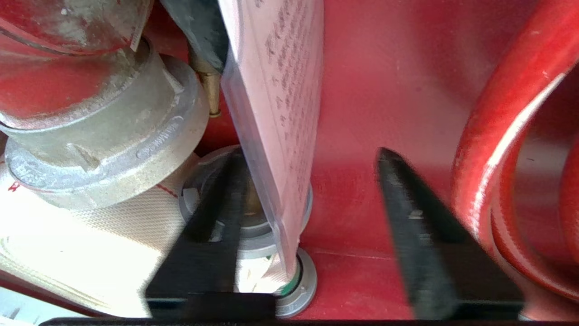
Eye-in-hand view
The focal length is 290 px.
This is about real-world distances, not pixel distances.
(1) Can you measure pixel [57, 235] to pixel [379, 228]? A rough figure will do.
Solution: Looks like 33 cm.
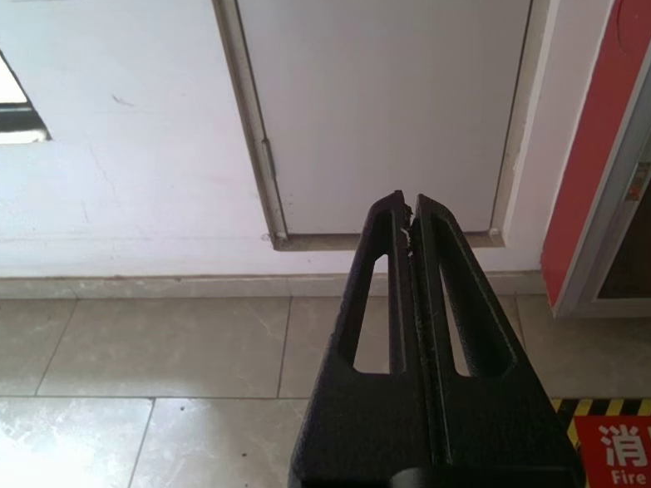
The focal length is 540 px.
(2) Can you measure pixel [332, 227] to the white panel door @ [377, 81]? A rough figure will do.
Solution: Looks like 42 cm.
